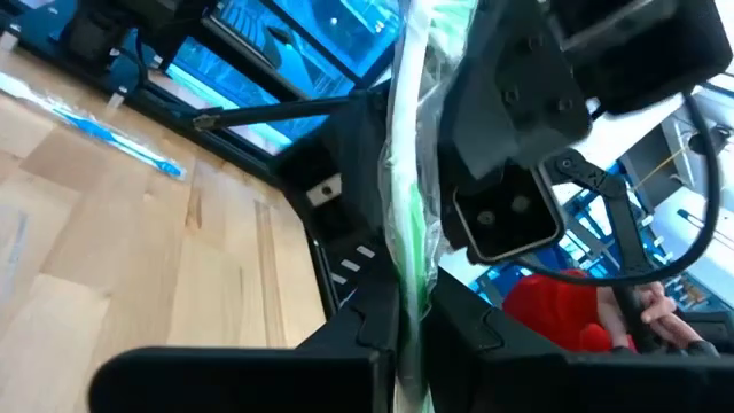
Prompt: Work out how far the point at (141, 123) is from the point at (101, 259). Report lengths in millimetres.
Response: Estimated: 251 mm.

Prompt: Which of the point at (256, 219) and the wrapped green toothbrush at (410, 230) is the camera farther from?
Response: Looks like the point at (256, 219).

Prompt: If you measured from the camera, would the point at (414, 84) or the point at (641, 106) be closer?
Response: I'd say the point at (414, 84).

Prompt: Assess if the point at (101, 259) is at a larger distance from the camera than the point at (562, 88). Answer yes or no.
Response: Yes

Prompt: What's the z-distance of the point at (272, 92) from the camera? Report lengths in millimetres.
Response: Around 975 mm.

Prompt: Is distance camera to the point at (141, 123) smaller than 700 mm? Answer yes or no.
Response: Yes

